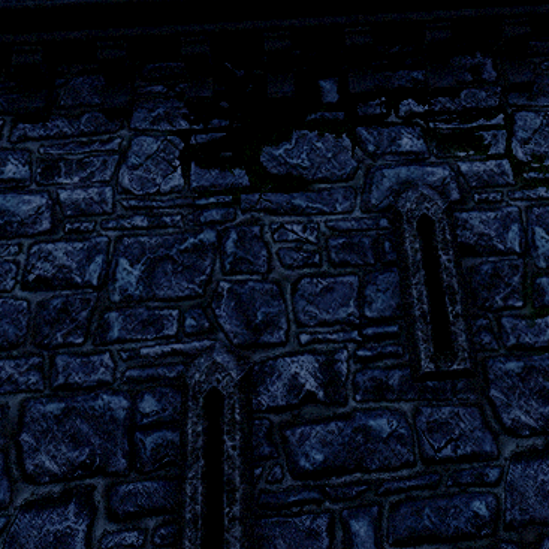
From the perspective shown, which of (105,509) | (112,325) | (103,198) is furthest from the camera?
(103,198)

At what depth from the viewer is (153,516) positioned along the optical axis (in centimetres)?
501

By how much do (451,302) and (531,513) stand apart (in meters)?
2.09

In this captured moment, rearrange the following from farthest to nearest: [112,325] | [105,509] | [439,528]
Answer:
1. [112,325]
2. [105,509]
3. [439,528]

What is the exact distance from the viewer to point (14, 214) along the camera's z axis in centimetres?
598

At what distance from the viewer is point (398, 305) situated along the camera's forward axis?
16.7 ft

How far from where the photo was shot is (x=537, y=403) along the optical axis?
4654 millimetres

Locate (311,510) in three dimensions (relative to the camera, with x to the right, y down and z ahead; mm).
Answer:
(395, 2210, 4789)

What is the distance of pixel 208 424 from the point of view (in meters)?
5.04

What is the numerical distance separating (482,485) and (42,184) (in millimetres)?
5779

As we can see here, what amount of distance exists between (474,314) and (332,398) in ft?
5.70

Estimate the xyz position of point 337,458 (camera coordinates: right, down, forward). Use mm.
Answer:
(648, 1779, 4854)

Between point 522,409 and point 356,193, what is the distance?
289 cm

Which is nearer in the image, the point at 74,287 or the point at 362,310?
the point at 362,310

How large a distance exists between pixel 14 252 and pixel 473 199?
17.1 feet

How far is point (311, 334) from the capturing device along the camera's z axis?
16.9 ft

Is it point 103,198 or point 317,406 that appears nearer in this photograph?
point 317,406

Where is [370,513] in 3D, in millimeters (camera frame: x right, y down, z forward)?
(938, 2243, 4699)

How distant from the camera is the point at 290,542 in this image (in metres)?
4.76

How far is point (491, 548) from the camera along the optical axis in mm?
4466

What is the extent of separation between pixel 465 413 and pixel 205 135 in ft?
14.1

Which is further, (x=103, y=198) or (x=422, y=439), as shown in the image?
(x=103, y=198)

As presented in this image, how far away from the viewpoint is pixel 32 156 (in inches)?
242
